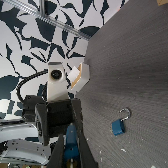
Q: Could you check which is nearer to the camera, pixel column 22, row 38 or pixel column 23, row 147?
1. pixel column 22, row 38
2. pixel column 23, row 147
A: 2
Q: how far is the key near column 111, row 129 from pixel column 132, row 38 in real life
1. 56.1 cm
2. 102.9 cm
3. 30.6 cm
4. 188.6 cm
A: 3
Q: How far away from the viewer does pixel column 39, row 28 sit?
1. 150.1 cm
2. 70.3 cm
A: 2
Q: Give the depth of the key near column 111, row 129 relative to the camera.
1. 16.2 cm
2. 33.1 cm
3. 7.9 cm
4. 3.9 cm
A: 2
